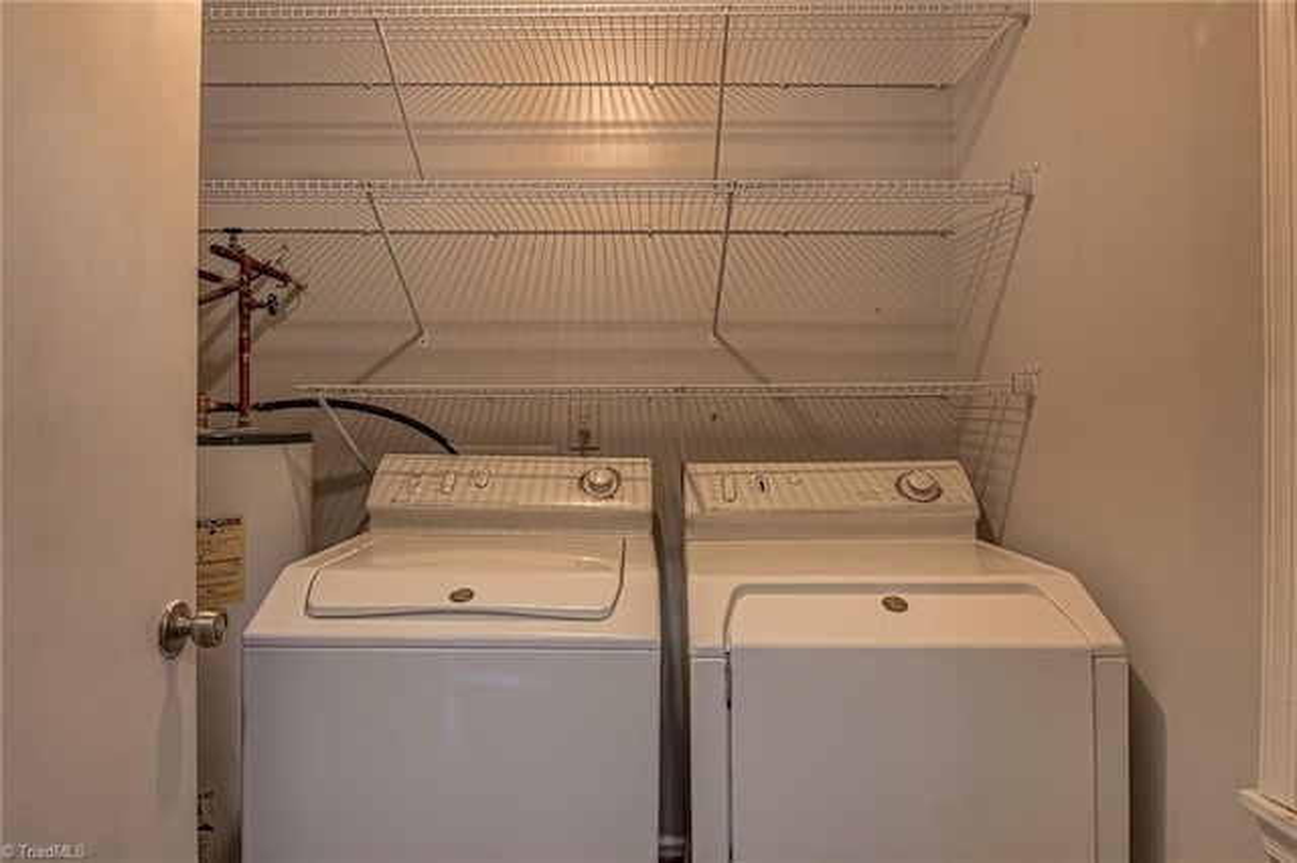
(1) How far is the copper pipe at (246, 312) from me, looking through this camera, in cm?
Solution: 152.9 centimeters.
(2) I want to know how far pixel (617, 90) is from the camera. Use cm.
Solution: Approximately 177.0 centimeters.
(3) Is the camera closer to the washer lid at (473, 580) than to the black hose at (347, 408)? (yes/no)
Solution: Yes
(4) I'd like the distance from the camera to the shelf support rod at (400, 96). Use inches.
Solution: 64.2 inches.
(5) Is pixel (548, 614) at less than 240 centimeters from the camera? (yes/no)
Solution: Yes
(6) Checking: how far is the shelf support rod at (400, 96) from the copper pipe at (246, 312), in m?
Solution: Somewhere around 0.556 meters.
